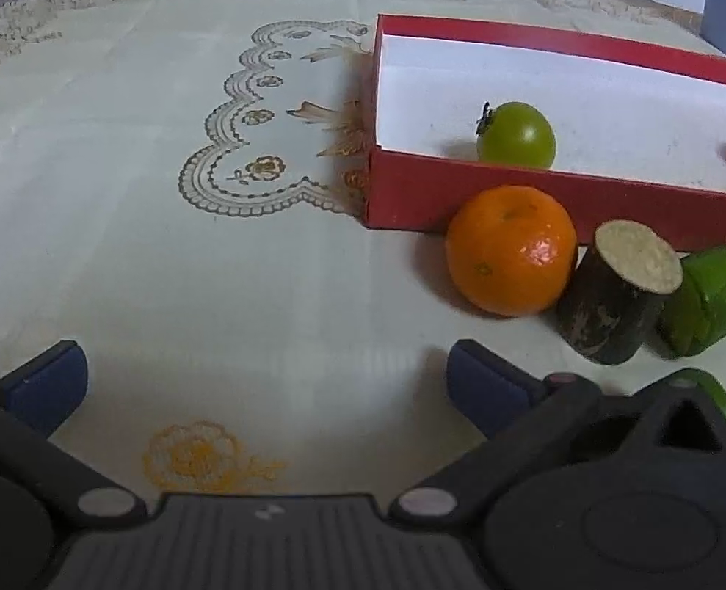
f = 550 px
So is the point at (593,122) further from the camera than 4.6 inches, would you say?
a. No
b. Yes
b.
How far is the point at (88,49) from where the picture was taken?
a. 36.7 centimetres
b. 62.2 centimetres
a.
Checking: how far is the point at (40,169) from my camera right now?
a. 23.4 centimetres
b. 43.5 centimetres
a.
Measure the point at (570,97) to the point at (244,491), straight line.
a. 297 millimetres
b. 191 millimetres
a.
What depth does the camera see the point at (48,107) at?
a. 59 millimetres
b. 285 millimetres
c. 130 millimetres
b.
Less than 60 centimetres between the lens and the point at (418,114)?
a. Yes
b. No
a.
